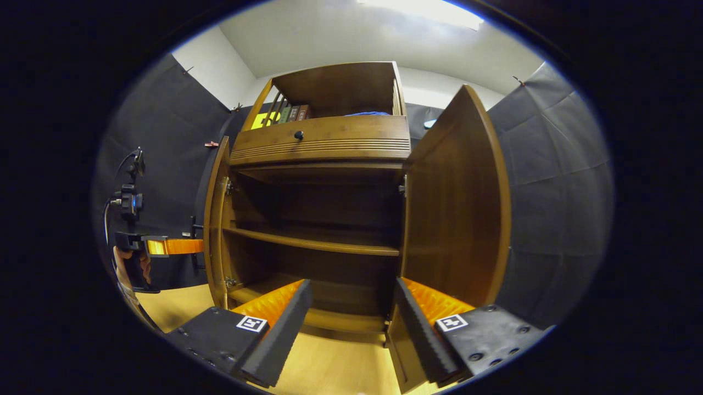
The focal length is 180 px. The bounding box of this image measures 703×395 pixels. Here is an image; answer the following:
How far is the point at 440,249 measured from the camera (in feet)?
0.619

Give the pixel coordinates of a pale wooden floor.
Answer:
(324, 361)

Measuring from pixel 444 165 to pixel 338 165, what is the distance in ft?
0.941

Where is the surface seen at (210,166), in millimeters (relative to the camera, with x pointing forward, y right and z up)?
(907, -994, 280)

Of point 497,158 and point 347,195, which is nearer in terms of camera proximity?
point 497,158

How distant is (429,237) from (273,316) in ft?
0.722

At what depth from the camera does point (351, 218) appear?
0.708m

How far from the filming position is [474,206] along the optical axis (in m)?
0.125

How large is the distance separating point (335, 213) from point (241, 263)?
0.444m

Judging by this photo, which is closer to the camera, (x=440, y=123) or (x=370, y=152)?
(x=440, y=123)

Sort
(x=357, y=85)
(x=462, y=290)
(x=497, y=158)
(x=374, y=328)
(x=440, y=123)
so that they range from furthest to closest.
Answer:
(x=357, y=85) → (x=374, y=328) → (x=440, y=123) → (x=462, y=290) → (x=497, y=158)

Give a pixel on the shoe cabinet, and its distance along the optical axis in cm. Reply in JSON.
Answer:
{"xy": [322, 220], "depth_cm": 72.0}

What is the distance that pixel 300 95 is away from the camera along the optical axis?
2.385ft

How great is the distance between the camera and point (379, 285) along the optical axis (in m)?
0.675

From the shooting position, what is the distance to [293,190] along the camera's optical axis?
2.484 ft

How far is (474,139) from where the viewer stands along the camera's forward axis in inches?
4.60

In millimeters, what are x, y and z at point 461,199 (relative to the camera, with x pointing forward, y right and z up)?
(149, 107, 2)

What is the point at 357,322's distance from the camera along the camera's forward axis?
436mm

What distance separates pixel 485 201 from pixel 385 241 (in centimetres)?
45.0
